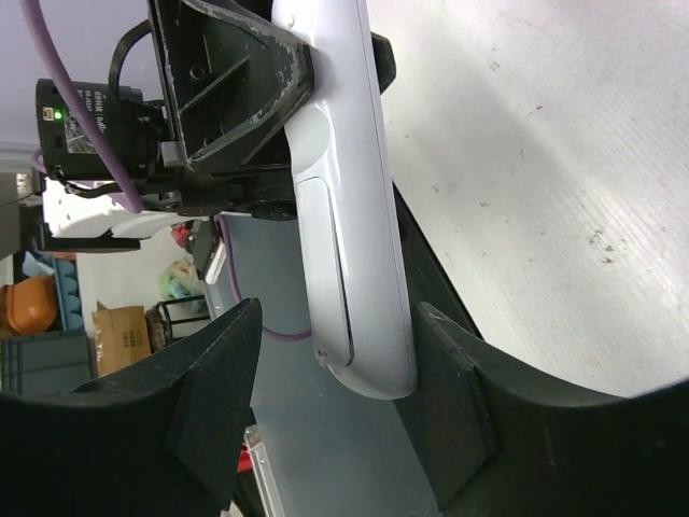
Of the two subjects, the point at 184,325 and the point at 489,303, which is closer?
the point at 489,303

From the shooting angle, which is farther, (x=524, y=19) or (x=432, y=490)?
(x=432, y=490)

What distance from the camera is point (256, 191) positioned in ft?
1.183

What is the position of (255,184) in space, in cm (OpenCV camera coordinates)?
(-7.3, -6.1, 36.0)

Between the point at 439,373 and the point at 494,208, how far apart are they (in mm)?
250

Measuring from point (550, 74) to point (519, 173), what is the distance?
68 millimetres

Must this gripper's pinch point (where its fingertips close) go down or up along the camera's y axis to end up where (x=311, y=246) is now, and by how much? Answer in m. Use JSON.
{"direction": "up", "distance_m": 0.022}

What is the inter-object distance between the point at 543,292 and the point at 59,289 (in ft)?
8.124

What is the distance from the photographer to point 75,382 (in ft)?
6.147

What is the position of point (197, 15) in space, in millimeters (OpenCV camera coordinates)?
(-59, -99, 172)

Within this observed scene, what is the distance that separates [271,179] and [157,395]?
30.7 cm

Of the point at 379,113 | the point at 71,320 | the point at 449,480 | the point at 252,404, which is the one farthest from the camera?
the point at 71,320

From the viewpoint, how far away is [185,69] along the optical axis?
6.80 inches

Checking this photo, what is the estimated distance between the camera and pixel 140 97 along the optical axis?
244 mm

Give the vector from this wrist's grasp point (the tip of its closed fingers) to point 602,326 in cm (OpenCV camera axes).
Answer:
(16.8, 2.6, 11.7)

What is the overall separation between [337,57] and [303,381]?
0.529 meters

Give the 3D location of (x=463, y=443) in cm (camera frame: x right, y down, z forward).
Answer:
(2.5, 3.8, 8.5)

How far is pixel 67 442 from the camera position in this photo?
0.159 ft

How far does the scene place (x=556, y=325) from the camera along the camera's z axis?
29.2 cm

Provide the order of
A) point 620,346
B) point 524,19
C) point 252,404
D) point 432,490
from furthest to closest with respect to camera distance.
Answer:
1. point 252,404
2. point 432,490
3. point 524,19
4. point 620,346

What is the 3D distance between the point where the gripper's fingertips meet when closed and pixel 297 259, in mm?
436

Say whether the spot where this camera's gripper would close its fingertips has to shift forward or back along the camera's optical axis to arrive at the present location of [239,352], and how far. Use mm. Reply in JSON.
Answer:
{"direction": "back", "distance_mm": 32}

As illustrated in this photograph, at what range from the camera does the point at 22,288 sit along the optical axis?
83.50 inches

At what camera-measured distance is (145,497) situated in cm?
6.7

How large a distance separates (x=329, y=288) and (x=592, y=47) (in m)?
0.249

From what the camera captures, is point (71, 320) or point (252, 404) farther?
point (71, 320)

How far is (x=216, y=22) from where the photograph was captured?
16.1 centimetres
